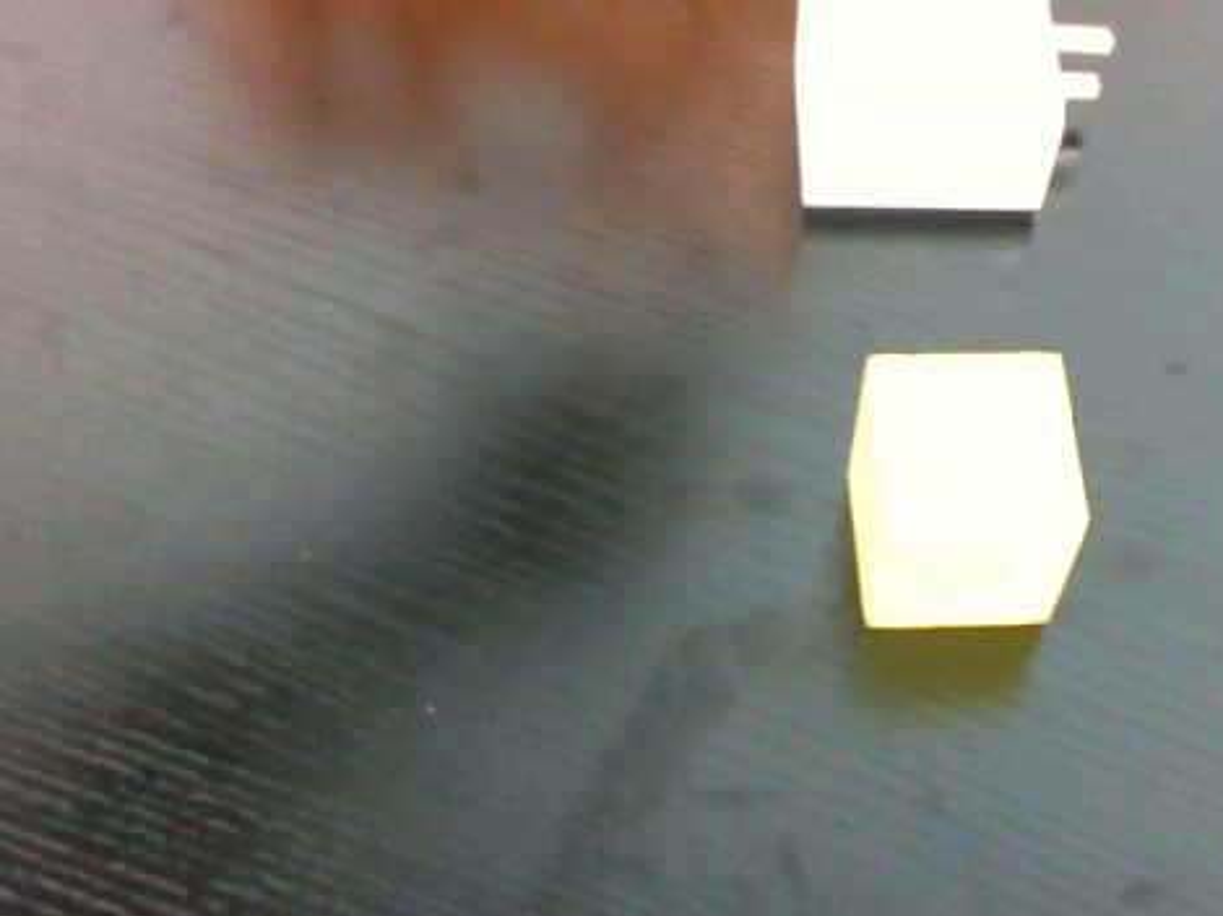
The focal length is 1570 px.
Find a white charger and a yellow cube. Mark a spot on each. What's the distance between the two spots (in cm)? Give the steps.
White charger: at (925, 107), depth ~ 34.0 cm
Yellow cube: at (964, 493), depth ~ 27.4 cm
Difference across the image ~ 8.9 cm
Depth difference = 34.0 - 27.4 = 6.6 cm
Straight-line distance = sqrt(difference across the image**2 + depth difference**2) = sqrt(8.9**2 + 6.6**2) = 11.1 cm
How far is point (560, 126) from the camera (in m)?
0.356
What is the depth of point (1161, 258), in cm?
35.6
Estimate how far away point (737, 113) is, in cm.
36.4
